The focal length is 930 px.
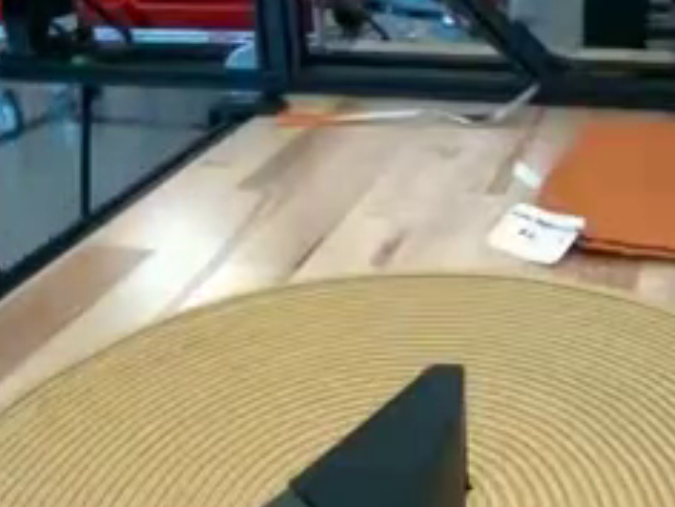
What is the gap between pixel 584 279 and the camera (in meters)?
0.470

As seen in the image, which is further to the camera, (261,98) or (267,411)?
(261,98)

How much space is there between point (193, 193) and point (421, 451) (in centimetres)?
55.3

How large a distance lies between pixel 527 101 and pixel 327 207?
0.805 feet

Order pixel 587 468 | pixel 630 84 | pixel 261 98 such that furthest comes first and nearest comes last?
1. pixel 261 98
2. pixel 630 84
3. pixel 587 468

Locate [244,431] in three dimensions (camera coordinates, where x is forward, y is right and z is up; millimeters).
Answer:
(378, -35, -70)

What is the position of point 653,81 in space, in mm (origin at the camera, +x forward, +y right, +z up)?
(712, 253, 138)

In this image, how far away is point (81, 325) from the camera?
474mm

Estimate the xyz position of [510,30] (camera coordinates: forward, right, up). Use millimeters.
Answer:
(768, 147, 188)

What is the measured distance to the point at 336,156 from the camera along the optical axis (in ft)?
2.179

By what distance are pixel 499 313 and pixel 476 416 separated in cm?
8.3

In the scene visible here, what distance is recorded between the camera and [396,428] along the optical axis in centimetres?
8.6

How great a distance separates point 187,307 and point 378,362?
0.117 meters

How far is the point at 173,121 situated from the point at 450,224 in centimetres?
42.1

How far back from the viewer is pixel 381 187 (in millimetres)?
607

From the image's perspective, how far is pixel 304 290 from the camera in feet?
1.580

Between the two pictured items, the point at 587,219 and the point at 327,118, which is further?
the point at 327,118

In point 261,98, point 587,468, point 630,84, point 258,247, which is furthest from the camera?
point 261,98

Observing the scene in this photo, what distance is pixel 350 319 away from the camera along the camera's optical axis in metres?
0.450

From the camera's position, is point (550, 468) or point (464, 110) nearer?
point (550, 468)

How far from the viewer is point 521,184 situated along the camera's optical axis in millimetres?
592

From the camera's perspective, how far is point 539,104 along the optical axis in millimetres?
739

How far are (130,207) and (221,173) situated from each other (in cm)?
7.0
